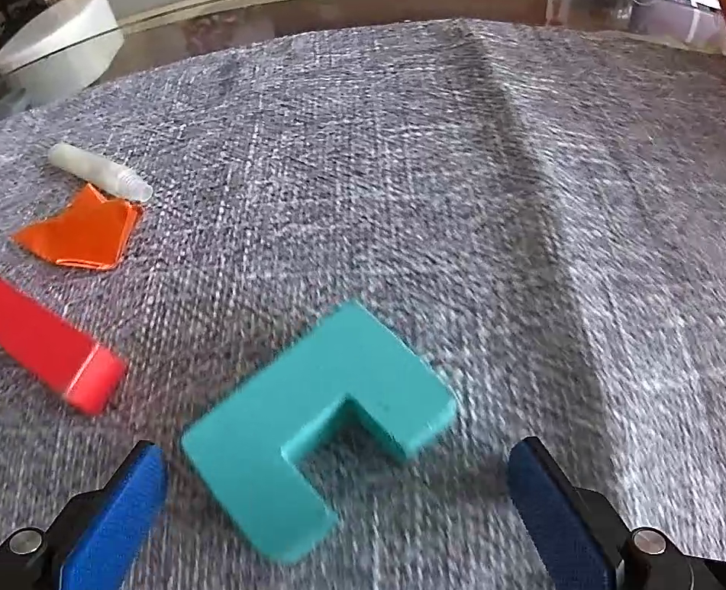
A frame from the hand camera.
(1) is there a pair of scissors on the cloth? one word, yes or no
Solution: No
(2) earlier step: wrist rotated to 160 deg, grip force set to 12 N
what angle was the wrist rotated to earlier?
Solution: 160 deg
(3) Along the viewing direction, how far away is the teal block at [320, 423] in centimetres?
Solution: 10.9
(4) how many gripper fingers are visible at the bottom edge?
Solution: two
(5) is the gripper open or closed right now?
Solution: open
